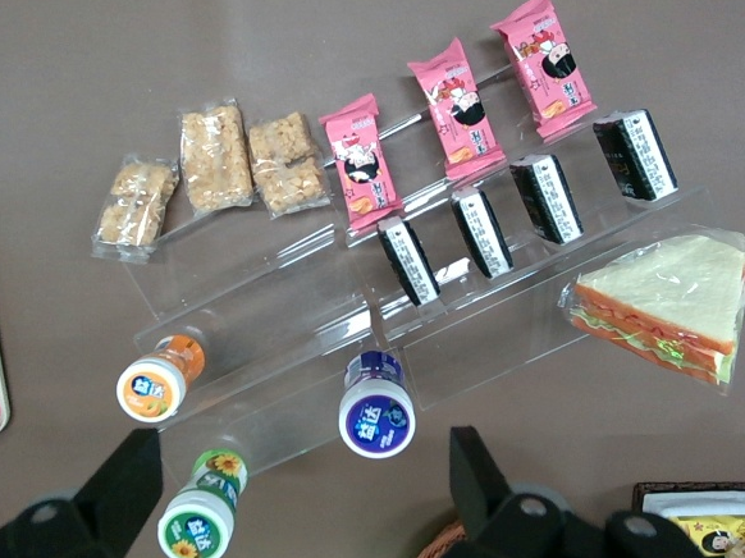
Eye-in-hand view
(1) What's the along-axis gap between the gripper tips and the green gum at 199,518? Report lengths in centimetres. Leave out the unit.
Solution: 19.5
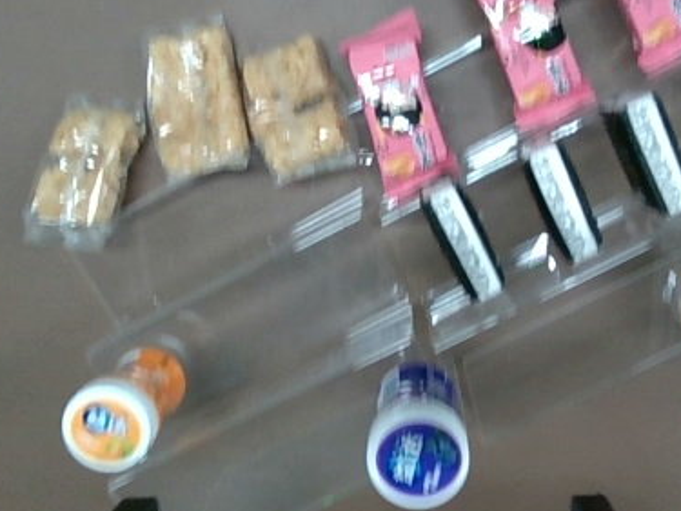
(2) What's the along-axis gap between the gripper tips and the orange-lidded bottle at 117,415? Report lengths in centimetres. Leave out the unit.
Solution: 26.7
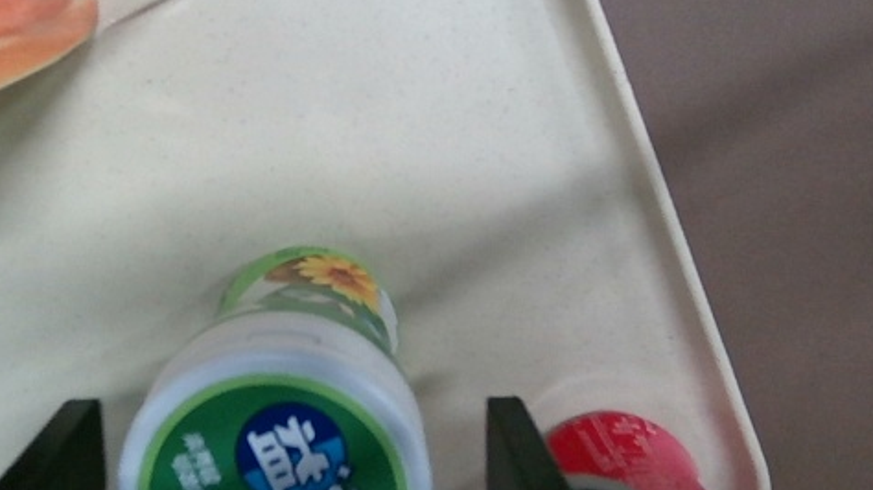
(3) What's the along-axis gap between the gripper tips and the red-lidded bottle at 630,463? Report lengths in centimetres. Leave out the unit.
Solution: 2.6
